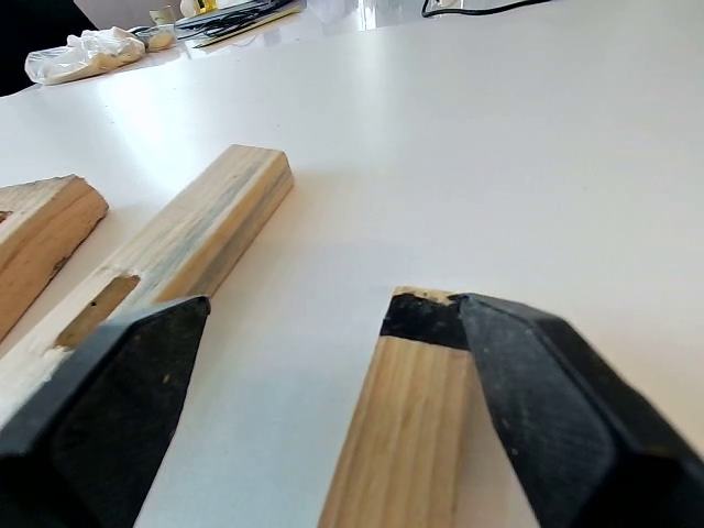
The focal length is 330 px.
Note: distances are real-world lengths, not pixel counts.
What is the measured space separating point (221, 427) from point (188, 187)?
116 mm

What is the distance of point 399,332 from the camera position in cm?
9.9

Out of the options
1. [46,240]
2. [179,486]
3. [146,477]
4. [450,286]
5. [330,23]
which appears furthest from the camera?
[330,23]

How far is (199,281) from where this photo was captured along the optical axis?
13.0cm

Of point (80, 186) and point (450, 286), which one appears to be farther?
point (80, 186)

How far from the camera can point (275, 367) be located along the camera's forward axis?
0.352 ft

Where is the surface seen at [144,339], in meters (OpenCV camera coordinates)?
(-0.042, 0.012, 0.071)

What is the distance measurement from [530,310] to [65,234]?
0.698 ft

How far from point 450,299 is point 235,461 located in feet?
0.26

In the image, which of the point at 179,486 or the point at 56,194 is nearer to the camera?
the point at 179,486

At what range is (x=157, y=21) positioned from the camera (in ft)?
2.53

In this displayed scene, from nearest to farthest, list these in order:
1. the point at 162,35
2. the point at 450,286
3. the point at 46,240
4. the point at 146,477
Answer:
the point at 146,477 < the point at 450,286 < the point at 46,240 < the point at 162,35

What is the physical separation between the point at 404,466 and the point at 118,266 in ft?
0.41

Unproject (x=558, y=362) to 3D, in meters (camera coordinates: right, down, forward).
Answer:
(0.038, 0.014, 0.059)

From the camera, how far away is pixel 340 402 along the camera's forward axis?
0.322 feet

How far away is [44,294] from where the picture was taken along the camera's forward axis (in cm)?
15.8

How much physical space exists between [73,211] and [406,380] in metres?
0.19

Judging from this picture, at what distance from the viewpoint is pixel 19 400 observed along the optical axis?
0.10m

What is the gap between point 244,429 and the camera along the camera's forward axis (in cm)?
9.6

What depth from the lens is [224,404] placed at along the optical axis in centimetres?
10.2

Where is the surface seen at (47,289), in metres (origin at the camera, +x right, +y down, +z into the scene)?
(-0.141, 0.003, 0.160)

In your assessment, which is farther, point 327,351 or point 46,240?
point 46,240
